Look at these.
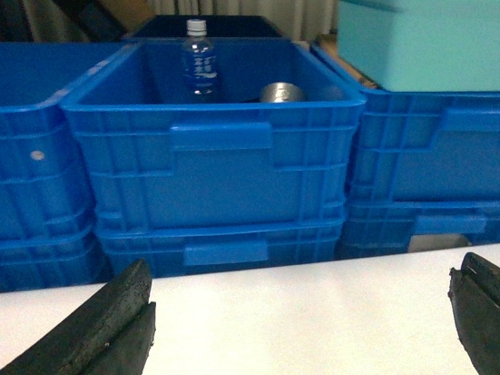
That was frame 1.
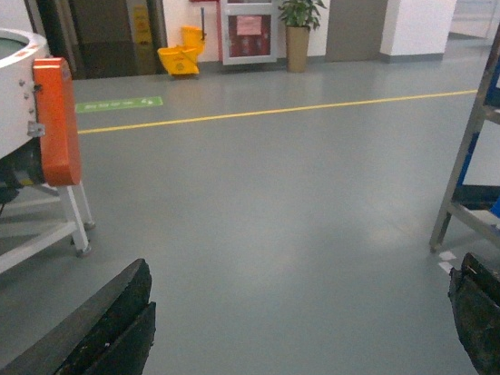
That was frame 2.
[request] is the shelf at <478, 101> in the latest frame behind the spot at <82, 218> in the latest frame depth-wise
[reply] no
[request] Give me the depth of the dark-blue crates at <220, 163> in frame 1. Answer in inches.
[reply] Roughly 16.0 inches.
